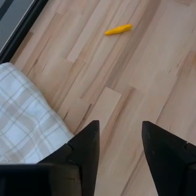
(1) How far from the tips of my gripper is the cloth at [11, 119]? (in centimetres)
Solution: Approximately 33.1 centimetres.
